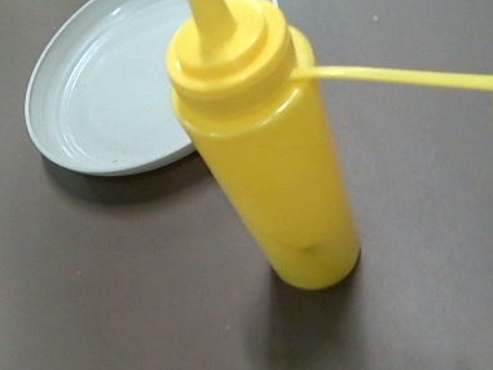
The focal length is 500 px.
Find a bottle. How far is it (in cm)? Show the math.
Pixel: (255, 123)
Endpoints: (183, 127), (320, 94)
Size in pixels = √((320 − 183)² + (127 − 94)²) = 141 px
True size ≈ 4.3 cm
Depth = focal length × true size ÷ size in pixels = 500 × 4.3 ÷ 141 = 15.2 cm
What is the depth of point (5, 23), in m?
0.494
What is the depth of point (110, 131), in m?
0.356
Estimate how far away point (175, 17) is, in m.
0.388
